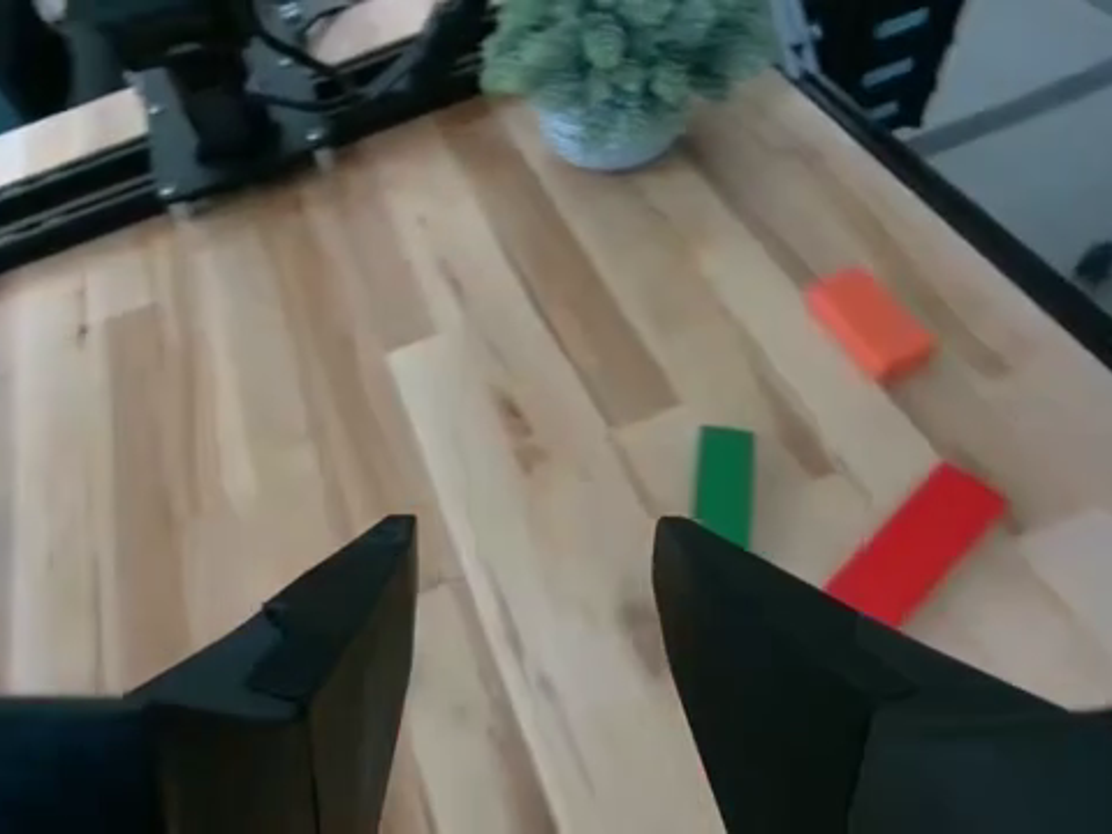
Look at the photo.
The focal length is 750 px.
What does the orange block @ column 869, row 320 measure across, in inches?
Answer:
1.5
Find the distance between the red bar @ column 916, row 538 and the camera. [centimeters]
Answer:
30.3
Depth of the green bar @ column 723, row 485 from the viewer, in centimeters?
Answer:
33.0
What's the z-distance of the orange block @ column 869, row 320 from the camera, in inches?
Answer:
14.3
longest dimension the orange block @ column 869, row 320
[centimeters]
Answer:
6.4
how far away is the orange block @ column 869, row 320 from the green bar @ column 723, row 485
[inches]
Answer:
4.6
